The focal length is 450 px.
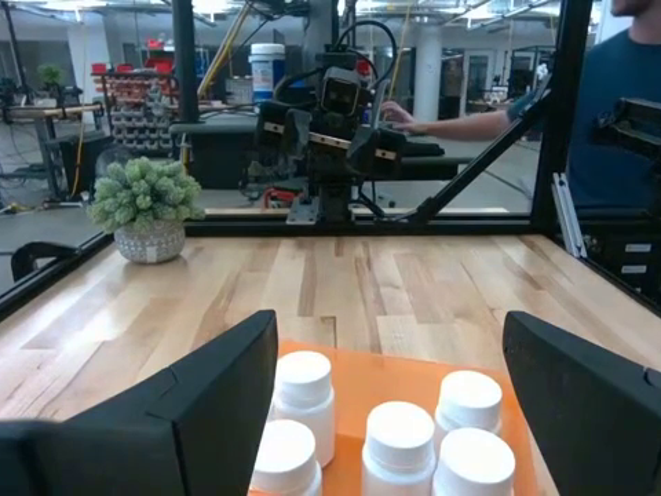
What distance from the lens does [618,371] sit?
70mm

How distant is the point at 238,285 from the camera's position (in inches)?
18.08

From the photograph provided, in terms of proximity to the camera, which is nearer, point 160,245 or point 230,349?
point 230,349

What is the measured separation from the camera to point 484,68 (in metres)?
3.019

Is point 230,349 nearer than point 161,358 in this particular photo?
Yes

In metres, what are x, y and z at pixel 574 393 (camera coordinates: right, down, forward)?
(0.043, 0.025, 0.075)

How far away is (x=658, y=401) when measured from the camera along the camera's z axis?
60 millimetres

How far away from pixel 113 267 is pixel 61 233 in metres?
2.517

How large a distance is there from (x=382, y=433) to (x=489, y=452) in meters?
0.054

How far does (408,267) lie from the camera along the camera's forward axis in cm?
49.6

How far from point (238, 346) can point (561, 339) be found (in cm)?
6.2

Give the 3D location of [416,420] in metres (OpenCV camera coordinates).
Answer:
(0.046, 0.092, 0.234)

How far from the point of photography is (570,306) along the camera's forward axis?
414mm

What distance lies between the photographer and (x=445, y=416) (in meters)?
0.246

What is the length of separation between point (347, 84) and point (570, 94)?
35.3 cm

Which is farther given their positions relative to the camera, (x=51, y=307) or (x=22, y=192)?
(x=22, y=192)

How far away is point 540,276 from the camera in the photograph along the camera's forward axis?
18.90 inches
